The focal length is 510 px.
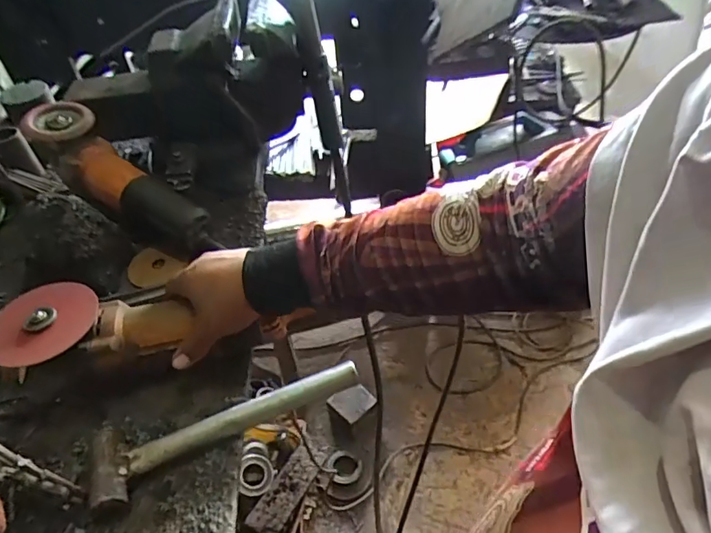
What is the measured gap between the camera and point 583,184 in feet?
0.984

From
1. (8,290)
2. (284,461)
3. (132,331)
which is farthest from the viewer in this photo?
(284,461)

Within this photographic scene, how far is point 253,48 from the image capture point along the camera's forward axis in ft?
2.057

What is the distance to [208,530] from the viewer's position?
41.3 cm

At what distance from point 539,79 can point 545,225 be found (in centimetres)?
141.2

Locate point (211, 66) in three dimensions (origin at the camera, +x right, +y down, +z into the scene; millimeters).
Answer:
(-178, -247, 636)

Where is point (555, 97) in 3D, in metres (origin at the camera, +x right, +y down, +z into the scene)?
(0.628, -0.529, 1.616)

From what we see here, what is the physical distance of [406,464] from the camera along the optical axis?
1.333m

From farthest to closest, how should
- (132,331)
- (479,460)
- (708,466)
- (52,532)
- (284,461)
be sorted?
1. (479,460)
2. (284,461)
3. (132,331)
4. (52,532)
5. (708,466)

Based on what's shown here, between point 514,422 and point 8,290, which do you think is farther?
point 514,422

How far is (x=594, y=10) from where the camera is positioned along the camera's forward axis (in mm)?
1183

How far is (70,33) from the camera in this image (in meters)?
1.262

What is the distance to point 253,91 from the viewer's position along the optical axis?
68.3cm

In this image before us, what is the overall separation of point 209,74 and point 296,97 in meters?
0.116

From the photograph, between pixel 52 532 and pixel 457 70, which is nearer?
pixel 52 532

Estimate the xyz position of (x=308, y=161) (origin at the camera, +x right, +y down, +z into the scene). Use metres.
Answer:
(-0.143, -0.319, 1.565)

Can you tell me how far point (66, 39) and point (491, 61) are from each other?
104.6cm

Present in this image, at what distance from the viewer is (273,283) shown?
42.7 centimetres

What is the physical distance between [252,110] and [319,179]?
923 millimetres

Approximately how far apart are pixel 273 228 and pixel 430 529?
1126mm

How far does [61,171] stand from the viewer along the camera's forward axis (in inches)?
25.90

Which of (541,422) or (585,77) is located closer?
(541,422)

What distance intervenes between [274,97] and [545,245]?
19.05 inches
